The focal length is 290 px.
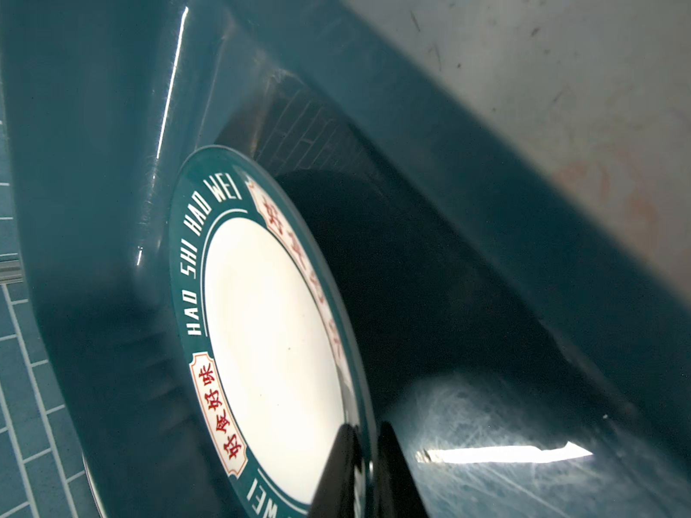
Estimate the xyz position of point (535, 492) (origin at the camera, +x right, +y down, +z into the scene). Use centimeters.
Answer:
(6.4, 7.3, 9.1)

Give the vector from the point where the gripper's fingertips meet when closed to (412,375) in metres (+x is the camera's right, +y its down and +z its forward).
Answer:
(0.023, -0.010, 0.022)

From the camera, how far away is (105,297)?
23.3 cm

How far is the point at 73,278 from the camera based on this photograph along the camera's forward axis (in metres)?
0.221

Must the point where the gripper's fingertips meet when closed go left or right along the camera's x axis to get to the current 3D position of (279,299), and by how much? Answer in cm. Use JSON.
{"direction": "left", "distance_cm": 3.6}

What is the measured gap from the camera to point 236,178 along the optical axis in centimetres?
12.5

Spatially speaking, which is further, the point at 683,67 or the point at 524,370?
the point at 524,370

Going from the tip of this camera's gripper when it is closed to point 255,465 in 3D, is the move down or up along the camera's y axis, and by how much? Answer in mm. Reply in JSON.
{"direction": "down", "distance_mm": 55}

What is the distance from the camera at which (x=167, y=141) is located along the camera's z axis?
194 mm

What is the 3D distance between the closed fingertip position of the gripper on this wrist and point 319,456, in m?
0.054

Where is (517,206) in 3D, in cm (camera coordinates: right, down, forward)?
(5.2, -1.4, 8.5)

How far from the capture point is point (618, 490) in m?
0.076

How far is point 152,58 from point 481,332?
20.7cm

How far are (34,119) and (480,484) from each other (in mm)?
264

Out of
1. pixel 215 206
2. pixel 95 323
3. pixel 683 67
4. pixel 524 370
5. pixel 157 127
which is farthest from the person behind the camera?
pixel 95 323

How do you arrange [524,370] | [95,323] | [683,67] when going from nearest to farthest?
[683,67] → [524,370] → [95,323]

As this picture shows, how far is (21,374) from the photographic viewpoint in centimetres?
59.3

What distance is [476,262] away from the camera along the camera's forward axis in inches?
3.65

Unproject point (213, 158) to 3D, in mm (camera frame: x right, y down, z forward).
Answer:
(-56, -40, 129)

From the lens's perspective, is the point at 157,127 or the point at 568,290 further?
the point at 157,127

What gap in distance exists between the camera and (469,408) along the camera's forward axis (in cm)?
10.2

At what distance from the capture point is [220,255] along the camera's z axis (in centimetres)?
16.2

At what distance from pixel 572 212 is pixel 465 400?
68 millimetres

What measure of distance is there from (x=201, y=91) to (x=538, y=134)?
168mm

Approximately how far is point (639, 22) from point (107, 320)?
310mm

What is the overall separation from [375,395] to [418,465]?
0.031 meters
